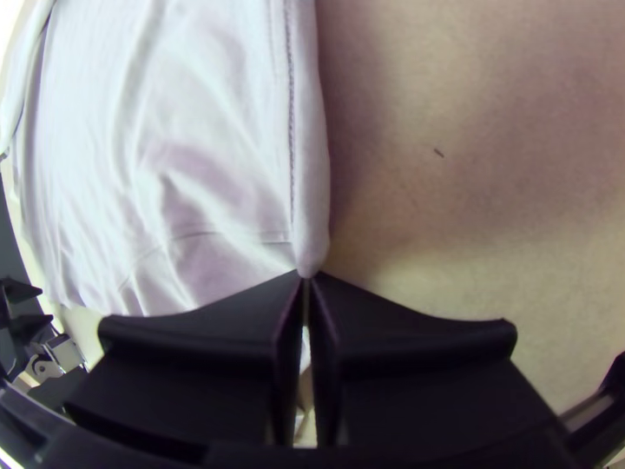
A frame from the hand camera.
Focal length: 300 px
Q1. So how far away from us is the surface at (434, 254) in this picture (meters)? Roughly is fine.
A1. 0.10m

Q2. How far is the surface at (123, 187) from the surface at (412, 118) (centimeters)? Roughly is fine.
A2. 16cm

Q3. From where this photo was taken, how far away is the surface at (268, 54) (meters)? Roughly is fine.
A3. 0.09m

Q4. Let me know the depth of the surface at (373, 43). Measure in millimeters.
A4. 82mm

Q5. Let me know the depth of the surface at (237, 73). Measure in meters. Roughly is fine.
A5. 0.10m

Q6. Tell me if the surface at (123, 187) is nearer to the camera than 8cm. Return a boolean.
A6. false

